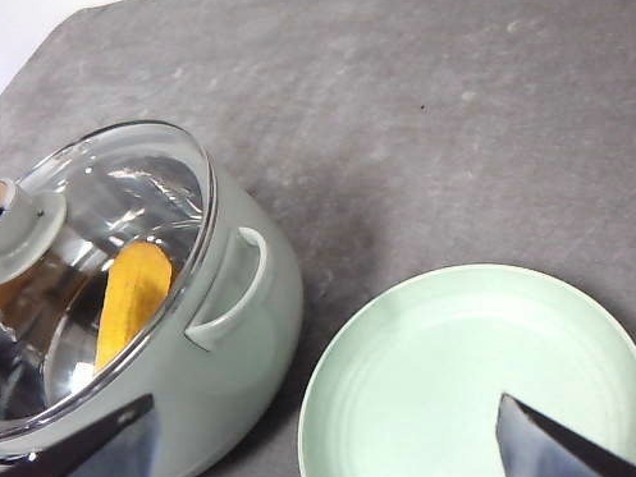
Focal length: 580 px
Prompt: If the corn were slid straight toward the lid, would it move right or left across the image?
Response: Left

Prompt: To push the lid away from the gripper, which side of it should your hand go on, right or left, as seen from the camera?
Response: Right

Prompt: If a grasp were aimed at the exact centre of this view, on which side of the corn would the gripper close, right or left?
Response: Right

